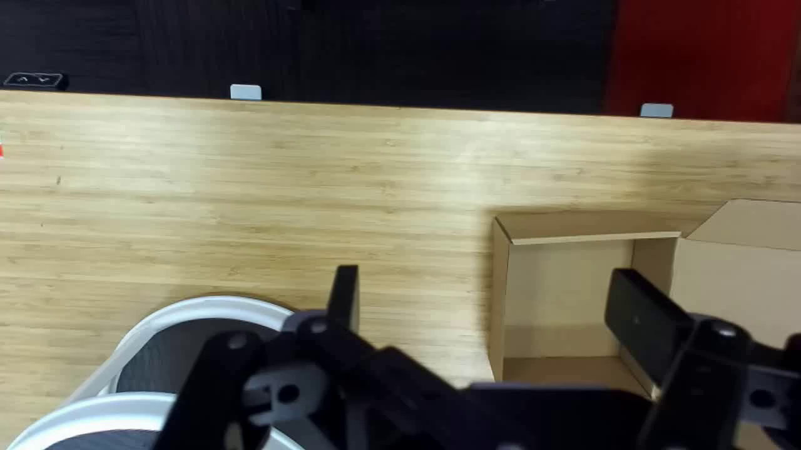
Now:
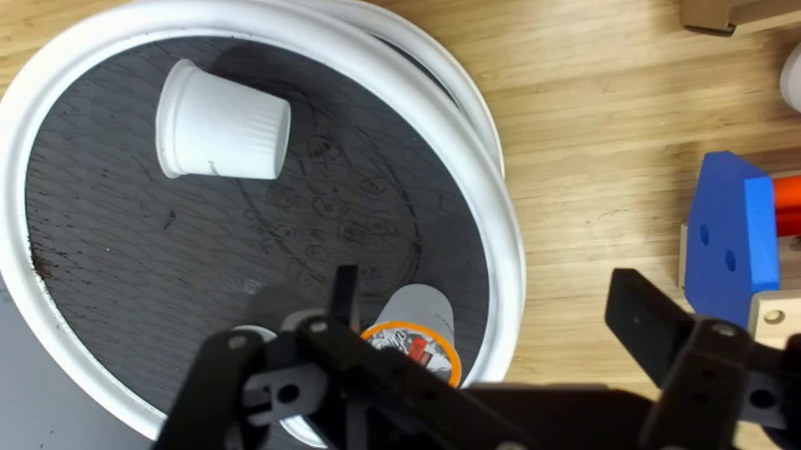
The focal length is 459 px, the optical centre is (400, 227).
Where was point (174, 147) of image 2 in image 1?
out of view
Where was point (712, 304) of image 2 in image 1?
out of view
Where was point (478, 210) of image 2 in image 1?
out of view
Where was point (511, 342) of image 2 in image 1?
out of view
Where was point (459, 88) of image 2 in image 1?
hidden
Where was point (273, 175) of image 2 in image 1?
out of view
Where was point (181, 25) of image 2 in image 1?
hidden
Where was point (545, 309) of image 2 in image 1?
out of view
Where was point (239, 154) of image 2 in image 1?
out of view
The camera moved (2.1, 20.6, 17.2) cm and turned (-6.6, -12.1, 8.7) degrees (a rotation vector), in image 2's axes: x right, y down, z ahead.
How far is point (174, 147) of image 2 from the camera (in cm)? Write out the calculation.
Match in image 1: out of view, so can't triangulate
Estimated depth ≈ 18.1 cm
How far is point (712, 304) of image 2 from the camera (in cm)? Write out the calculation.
Match in image 1: out of view, so can't triangulate
Estimated depth ≈ 35.1 cm
